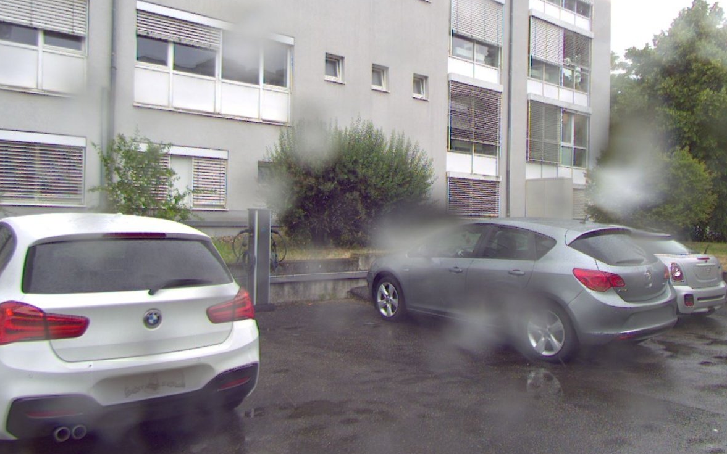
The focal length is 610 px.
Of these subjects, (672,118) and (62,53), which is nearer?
(62,53)

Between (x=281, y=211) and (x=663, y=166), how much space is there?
1391 centimetres

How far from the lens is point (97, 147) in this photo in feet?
43.4

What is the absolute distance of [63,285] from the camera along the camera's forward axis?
3572 mm

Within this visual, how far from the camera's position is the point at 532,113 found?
909 inches

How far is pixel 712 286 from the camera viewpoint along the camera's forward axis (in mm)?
8793

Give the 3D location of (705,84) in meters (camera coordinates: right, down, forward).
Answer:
(16.91, -6.76, 29.60)

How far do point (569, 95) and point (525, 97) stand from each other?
3.20 m

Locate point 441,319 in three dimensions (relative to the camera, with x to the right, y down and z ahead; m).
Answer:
(1.10, 1.23, 8.49)

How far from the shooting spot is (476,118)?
74.1ft

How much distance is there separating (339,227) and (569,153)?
18.3 m

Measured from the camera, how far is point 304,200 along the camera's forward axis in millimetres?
11809

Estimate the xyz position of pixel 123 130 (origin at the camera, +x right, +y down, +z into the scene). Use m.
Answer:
(-5.31, -2.06, 13.55)

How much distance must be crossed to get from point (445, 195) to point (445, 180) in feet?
1.61

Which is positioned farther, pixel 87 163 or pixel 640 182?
pixel 640 182

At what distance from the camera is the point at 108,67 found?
13201mm

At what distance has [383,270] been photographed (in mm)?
8816

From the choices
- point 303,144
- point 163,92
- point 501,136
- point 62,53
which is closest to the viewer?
point 303,144

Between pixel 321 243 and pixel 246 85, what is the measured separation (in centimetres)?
558

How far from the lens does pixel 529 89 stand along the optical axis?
22791 mm

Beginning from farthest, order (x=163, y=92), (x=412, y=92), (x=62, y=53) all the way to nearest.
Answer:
(x=412, y=92)
(x=163, y=92)
(x=62, y=53)

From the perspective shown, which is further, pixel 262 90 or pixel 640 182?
pixel 640 182

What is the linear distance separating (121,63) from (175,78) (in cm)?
132
